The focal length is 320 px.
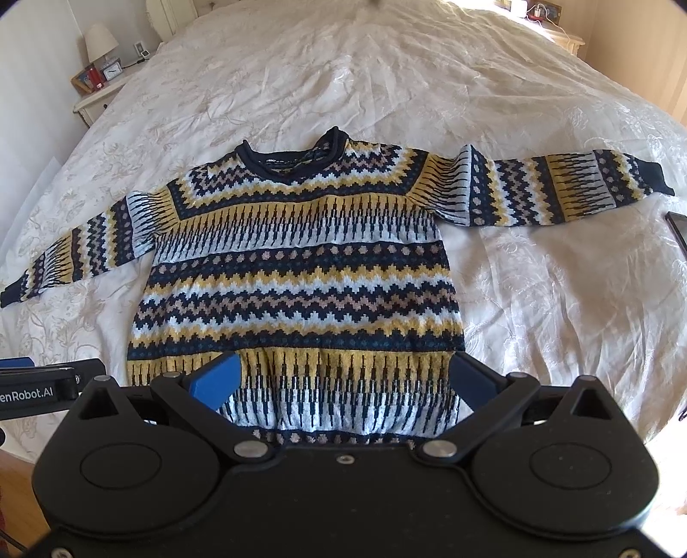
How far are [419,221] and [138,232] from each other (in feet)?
1.454

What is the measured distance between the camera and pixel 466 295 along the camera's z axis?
0.344 m

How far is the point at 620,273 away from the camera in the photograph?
29.1 cm

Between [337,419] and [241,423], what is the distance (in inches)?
4.16

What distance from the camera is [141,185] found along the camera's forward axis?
507 mm

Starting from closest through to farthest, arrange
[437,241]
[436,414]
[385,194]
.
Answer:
[436,414] → [437,241] → [385,194]

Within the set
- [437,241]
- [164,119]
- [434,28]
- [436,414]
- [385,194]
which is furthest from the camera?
[434,28]

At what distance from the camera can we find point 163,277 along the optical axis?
1.292 ft

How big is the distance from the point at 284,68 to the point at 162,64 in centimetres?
64.2

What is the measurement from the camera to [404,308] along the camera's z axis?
0.343m

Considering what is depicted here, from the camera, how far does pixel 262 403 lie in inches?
12.14

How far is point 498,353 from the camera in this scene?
1.023 ft

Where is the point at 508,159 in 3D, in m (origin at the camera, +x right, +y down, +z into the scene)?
(0.258, -0.198, 0.439)

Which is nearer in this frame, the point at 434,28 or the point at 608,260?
the point at 608,260

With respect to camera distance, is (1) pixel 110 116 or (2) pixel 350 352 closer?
(2) pixel 350 352

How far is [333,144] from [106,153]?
2.012ft

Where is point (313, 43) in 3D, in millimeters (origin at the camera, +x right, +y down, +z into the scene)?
(-105, -747, 796)

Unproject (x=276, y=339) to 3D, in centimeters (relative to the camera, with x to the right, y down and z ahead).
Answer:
(-7.4, 6.0, 32.9)

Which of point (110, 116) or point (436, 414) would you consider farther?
point (110, 116)

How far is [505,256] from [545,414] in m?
0.326

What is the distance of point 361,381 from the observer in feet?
1.015

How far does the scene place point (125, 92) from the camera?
2.597 feet

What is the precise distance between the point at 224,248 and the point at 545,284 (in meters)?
0.417
